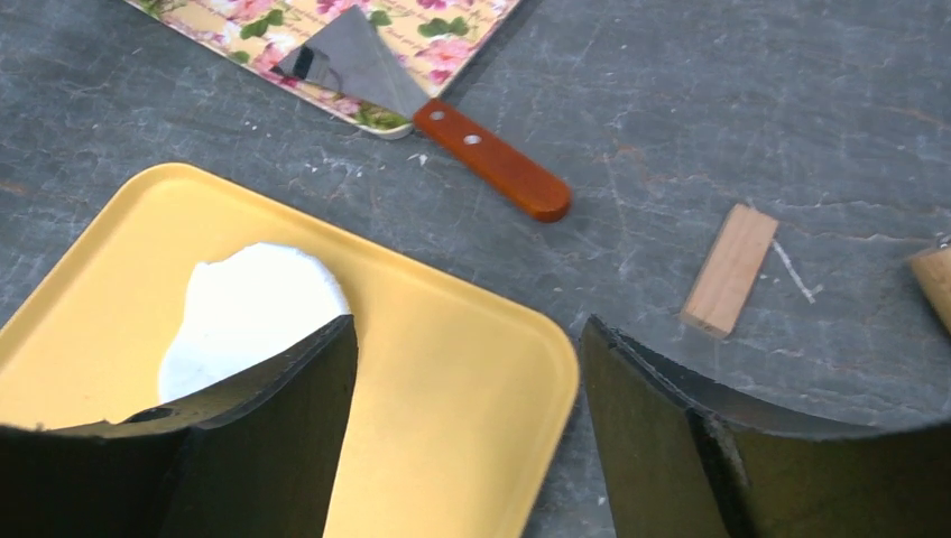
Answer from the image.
In the approach direction, what's the distance between the fingertips and the white dumpling wrapper?

7.3cm.

Distance between end-effector fingertips and the wooden roller?

24.2cm.

Give the lateral move that would center the gripper on the white dumpling wrapper.

Left 11.3cm.

the depth at the grey blade at pixel 344,61?

33.4cm.

Left or right: which way must the jaws travel to line up with the grey blade at pixel 344,61?

Left.

